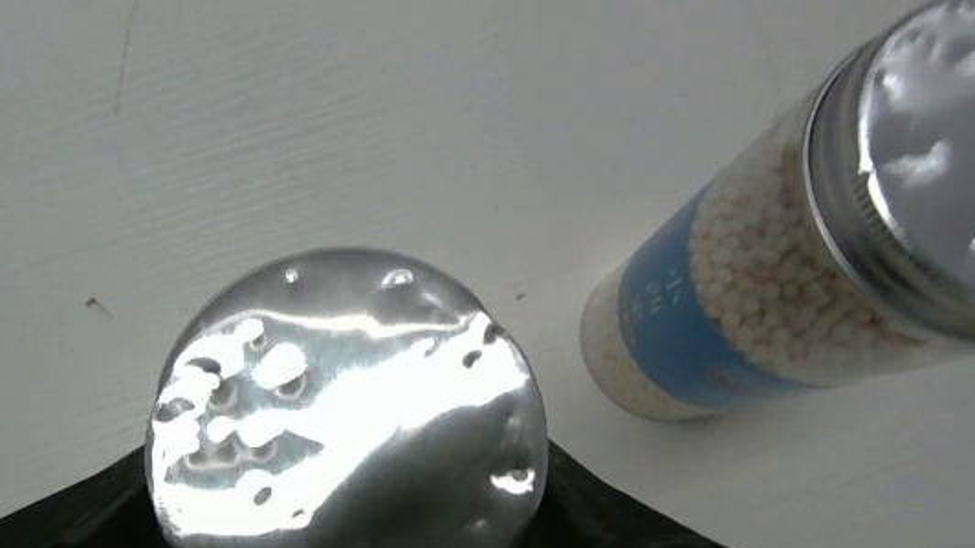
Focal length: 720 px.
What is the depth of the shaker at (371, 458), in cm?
10.1
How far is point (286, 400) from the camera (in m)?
0.098
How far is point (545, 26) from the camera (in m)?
0.279
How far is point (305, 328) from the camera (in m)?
0.101
